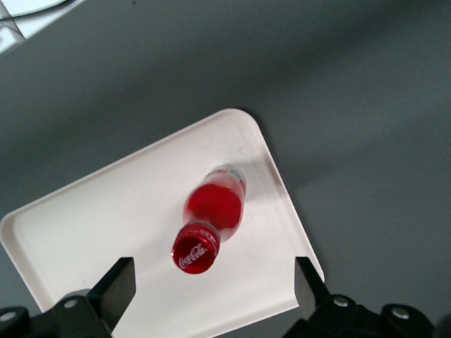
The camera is thirty-three centimetres above the table.
